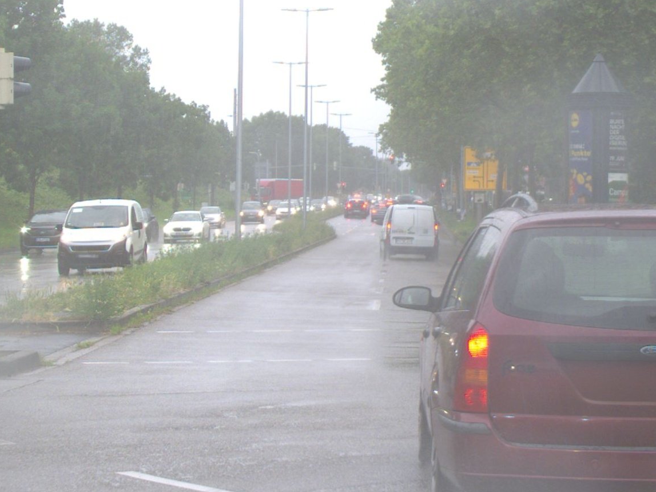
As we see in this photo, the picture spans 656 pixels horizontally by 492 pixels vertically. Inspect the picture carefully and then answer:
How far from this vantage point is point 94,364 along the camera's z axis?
57.8 feet

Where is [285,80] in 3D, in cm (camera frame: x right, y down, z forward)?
(-38, -148, 1768)

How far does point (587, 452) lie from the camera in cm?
733

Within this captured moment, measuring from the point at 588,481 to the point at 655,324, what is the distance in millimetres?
630

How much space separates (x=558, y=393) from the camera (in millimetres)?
7343

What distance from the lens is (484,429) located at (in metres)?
7.43

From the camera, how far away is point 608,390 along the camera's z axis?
7.14 meters

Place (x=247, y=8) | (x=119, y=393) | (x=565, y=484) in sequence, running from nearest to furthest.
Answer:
(x=565, y=484) → (x=119, y=393) → (x=247, y=8)

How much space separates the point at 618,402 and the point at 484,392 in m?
0.50

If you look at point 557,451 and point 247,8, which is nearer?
point 557,451

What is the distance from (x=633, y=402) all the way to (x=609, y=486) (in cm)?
32

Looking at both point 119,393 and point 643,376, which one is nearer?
point 643,376

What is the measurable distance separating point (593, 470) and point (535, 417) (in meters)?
0.29

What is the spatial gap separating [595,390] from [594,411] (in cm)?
8

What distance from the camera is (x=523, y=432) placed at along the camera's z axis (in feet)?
24.2

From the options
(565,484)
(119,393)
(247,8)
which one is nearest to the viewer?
(565,484)

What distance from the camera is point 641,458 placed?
730 centimetres

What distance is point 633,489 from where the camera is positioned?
7262 mm

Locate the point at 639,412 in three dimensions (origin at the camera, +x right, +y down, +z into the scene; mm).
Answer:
(1156, 615, 7337)

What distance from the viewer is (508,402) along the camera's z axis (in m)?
7.40

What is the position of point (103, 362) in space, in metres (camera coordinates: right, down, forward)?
(-2.11, 1.09, 18.40)

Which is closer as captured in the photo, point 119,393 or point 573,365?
point 573,365

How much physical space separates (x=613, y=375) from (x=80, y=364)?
35.5ft
